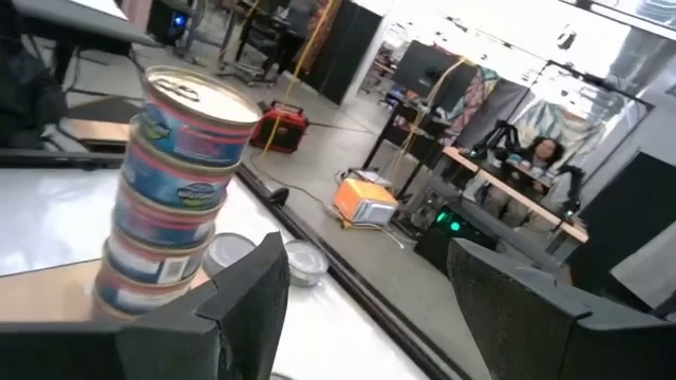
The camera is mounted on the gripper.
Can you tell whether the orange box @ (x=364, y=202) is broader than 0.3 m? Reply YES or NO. YES
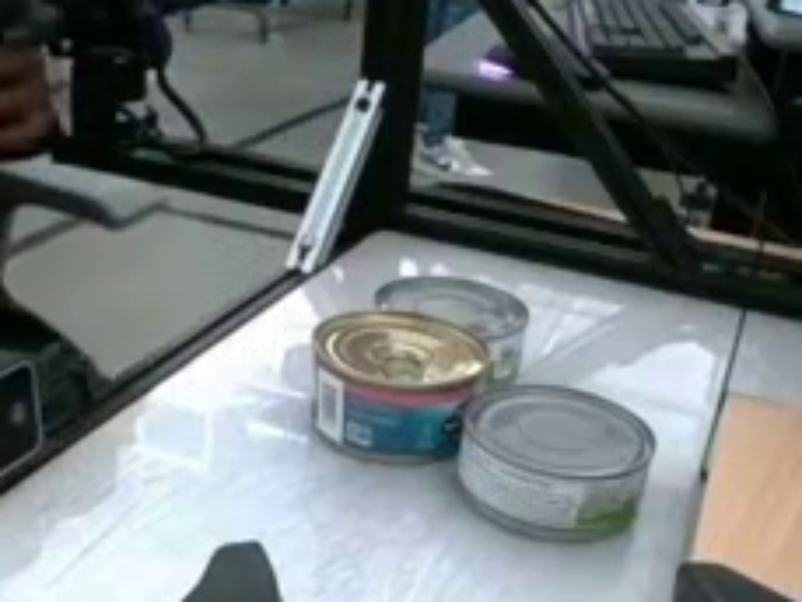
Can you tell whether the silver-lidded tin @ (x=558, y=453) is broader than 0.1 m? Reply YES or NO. NO
